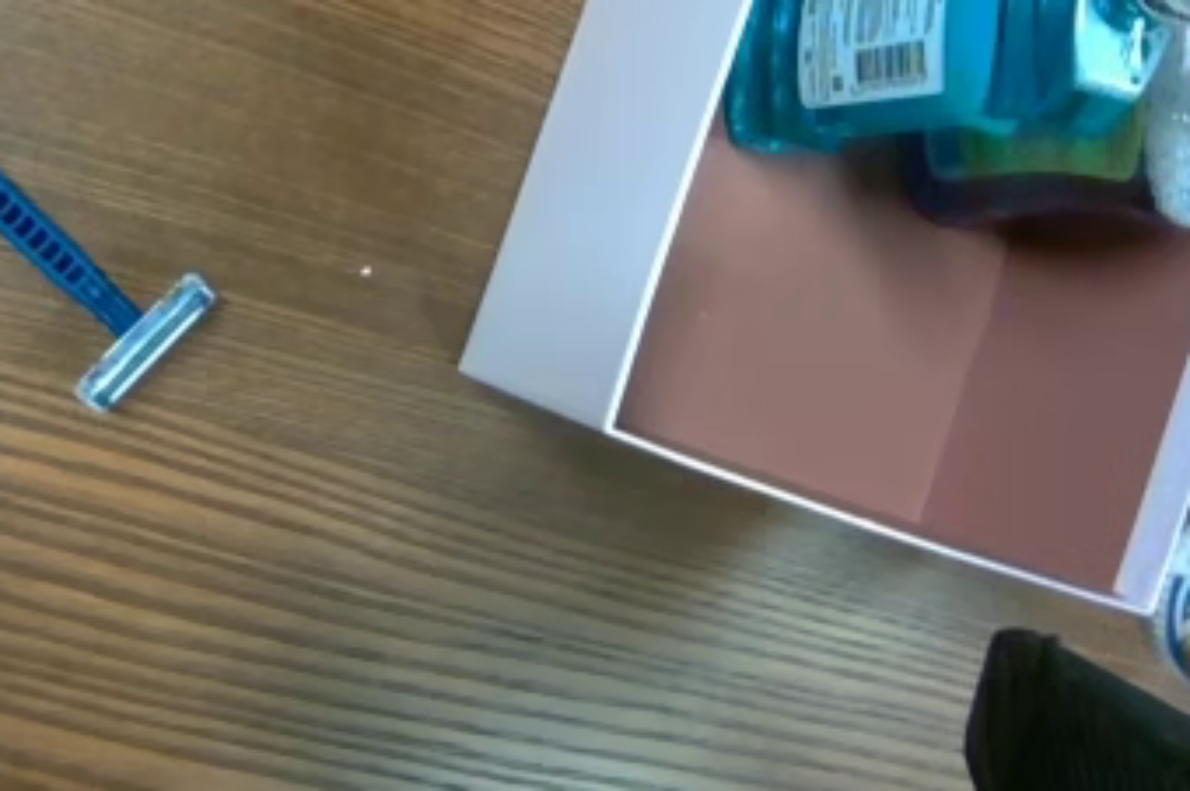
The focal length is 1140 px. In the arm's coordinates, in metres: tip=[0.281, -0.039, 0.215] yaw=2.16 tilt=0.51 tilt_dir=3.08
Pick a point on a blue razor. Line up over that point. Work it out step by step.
Blue razor: pixel (145, 334)
Spot straight below the gripper: (160, 365)
Gap right in the image: about -0.004 m
Gap up in the image: about 0.009 m
Image right, in the arm's axes = (cos(yaw), sin(yaw)) = (cos(2.16), sin(2.16)) = (-0.556, 0.831)
Image up, in the arm's axes = (-sin(yaw), cos(yaw)) = (-0.831, -0.556)
Move = gap right * image right + gap up * image up = -0.004 * (-0.556, 0.831) + 0.009 * (-0.831, -0.556) = (-0.005, -0.008) m
Goal = tip + move = (0.281, -0.039) + (-0.005, -0.008) = (0.276, -0.047) m
Length of the move = sqrt((-0.005)^2 + (-0.008)^2) = 0.009 m
Lined up before the move (within 0.02 m)? 0.009 < 0.02, so yes
